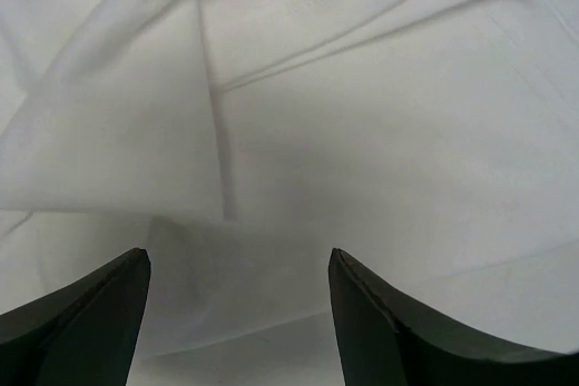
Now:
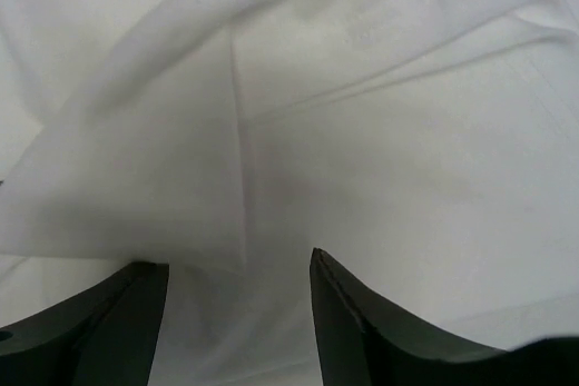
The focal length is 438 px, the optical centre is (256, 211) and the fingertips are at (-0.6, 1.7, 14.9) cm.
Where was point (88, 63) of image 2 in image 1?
[70, 37]
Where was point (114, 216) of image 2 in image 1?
[97, 175]
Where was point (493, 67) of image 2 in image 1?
[453, 23]
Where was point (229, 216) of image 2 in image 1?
[207, 175]
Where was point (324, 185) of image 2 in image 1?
[298, 144]
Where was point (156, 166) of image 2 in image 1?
[135, 128]
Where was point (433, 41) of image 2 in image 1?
[391, 0]
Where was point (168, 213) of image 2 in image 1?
[148, 172]
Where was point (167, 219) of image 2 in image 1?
[148, 179]
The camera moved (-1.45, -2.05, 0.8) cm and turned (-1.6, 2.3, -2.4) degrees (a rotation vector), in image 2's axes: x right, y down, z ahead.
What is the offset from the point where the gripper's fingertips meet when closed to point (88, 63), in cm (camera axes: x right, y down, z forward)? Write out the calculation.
Match in image 1: (70, 37)
Lens distortion: small
Corrected for the turn = (70, 37) rotated by (1.6, -2.3, 2.4) degrees = (54, 11)
Shift in y = 11 − 63 = -52 px
Pixels from centre = 11 − 211 = -200 px
Depth = (focal length × move down − pixels from centre × move ahead) ÷ shift = (438 × (-2.05) − (-200) × 0.8) ÷ (-52) = (-897.9 − (-160)) ÷ (-52) = -737.9 ÷ (-52) = 14.2 cm
Right of the camera = (x − centre x) × depth ÷ focal length = (88 − 256) × 14.2 ÷ 438 = -5.4 cm
Down from the camera = (y − centre y) × depth ÷ focal length = (63 − 211) × 14.2 ÷ 438 = -4.8 cm
Offset = (right, down, depth) − fingertips = (-5.4, -4.8, 14.2) − (-0.6, 1.7, 14.9) = (-4.8, -6.5, -0.7) cm
Between the fingers? no
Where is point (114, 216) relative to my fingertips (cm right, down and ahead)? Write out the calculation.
Match in image 1: (97, 175)
Lens distortion: small
Corrected for the turn = (97, 175) rotated by (1.6, -2.3, 2.4) degrees = (78, 155)
Shift in y = 155 − 216 = -61 px
Pixels from centre = 155 − 211 = -56 px
Depth = (focal length × move down − pixels from centre × move ahead) ÷ shift = (438 × (-2.05) − (-56) × 0.8) ÷ (-61) = (-897.9 − (-44.8)) ÷ (-61) = -853.1 ÷ (-61) = 14.0 cm
Right of the camera = (x − centre x) × depth ÷ focal length = (114 − 256) × 14.0 ÷ 438 = -4.5 cm
Down from the camera = (y − centre y) × depth ÷ focal length = (216 − 211) × 14.0 ÷ 438 = 0.2 cm
Offset = (right, down, depth) − fingertips = (-4.5, 0.2, 14.0) − (-0.6, 1.7, 14.9) = (-3.9, -1.5, -0.9) cm
Between the fingers? maybe
